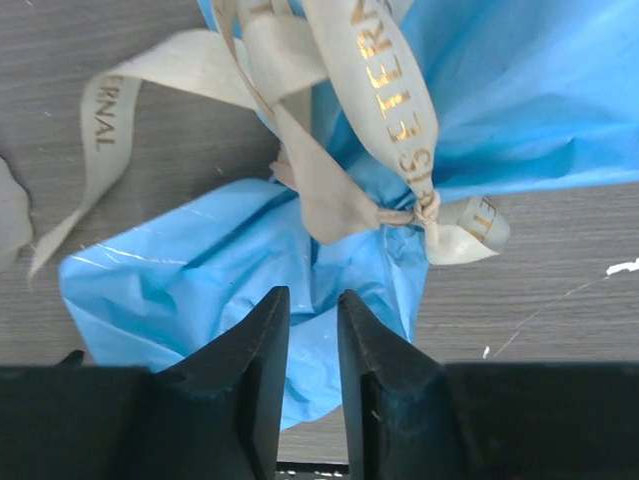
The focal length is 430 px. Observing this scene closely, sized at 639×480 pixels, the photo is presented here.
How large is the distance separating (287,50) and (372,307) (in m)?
0.115

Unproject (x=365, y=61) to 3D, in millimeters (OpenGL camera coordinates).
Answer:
(12, 48, -116)

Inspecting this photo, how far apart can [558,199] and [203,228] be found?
174 millimetres

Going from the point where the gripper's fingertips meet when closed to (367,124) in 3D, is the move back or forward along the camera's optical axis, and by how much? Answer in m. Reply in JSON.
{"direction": "back", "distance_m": 0.026}

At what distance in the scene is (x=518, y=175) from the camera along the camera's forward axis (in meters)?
0.150

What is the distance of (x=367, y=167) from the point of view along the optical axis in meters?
0.155

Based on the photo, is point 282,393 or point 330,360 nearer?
point 282,393

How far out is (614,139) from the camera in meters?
0.141

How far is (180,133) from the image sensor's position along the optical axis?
0.228 meters

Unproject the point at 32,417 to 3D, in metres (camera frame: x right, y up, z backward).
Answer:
(-0.021, -0.013, -0.032)

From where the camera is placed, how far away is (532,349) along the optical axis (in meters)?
0.250

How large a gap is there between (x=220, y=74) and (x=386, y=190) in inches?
3.30

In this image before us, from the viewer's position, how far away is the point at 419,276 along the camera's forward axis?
19.0 cm

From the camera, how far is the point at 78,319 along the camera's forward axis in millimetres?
187

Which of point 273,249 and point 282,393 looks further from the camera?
point 273,249

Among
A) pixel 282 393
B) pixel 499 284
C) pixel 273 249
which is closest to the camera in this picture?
pixel 282 393

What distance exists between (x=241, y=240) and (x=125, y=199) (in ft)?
0.322

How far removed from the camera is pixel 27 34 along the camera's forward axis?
0.218 meters

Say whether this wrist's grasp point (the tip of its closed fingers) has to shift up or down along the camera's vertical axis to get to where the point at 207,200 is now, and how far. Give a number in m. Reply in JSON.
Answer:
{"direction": "up", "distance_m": 0.037}

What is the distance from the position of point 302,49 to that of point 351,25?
20 mm

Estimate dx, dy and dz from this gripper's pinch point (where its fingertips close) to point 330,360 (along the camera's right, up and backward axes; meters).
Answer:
(0.008, -0.035, -0.047)

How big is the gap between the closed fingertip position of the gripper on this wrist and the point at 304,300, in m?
0.042

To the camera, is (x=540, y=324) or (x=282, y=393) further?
(x=540, y=324)

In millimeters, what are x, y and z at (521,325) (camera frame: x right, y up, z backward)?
(115, -49, -245)

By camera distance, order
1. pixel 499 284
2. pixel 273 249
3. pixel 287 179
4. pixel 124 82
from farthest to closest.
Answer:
pixel 499 284, pixel 124 82, pixel 273 249, pixel 287 179

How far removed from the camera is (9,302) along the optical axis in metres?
0.286

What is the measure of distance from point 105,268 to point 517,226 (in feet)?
0.656
